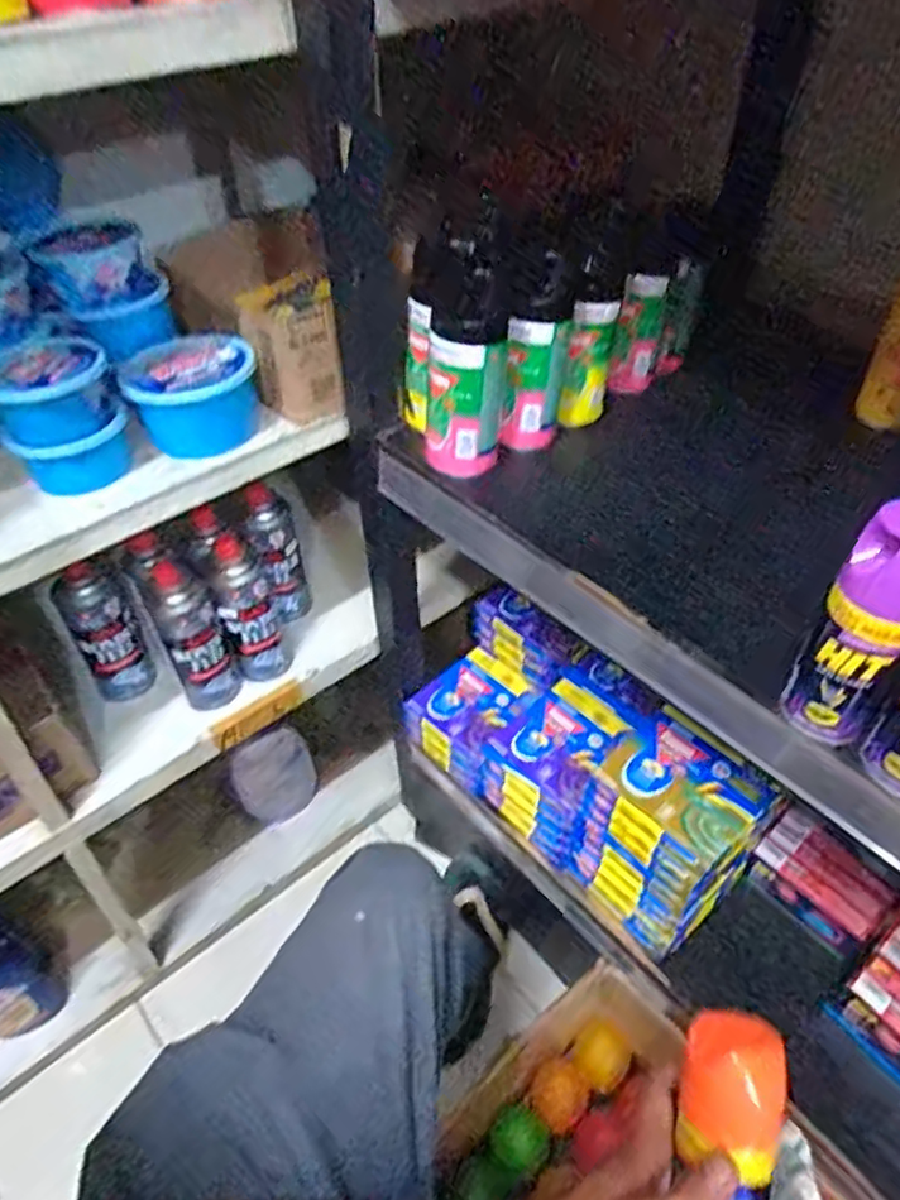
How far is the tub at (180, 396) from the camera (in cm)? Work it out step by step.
Edges: (119, 389), (258, 389)
Physical size ≈ 12.9 cm
Size in the image = 258 - 119 = 139 px
Focal length ≈ 760 px
Depth = focal length · physical size / size in the image = 760 · 12.9 / 139 = 70.5 cm
